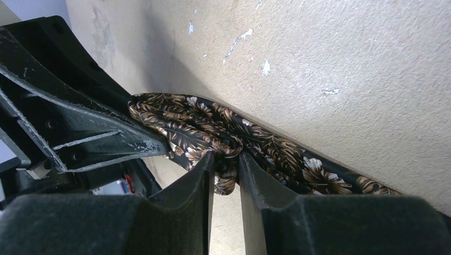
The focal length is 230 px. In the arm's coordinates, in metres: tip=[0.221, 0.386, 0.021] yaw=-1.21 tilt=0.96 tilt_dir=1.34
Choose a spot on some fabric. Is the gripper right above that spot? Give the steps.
Fabric: pixel (201, 127)
Spot straight below the gripper: (240, 149)
Offset right in the image ≈ -0.016 m
Offset up in the image ≈ 0.017 m
Image right, in the arm's axes = (cos(yaw), sin(yaw)) = (cos(-1.21), sin(-1.21)) = (0.353, -0.936)
Image up, in the arm's axes = (-sin(yaw), cos(yaw)) = (0.936, 0.353)
Move = offset right × image right + offset up × image up = -0.016 × (0.353, -0.936) + 0.017 × (0.936, 0.353) = (0.010, 0.021) m
Target = tip + move = (0.221, 0.386) + (0.010, 0.021) = (0.231, 0.407) m
Length of the move = √(0.010² + 0.021²) = 0.023 m
Lined up (within 0.02 m)? 0.023 ≥ 0.02, so no
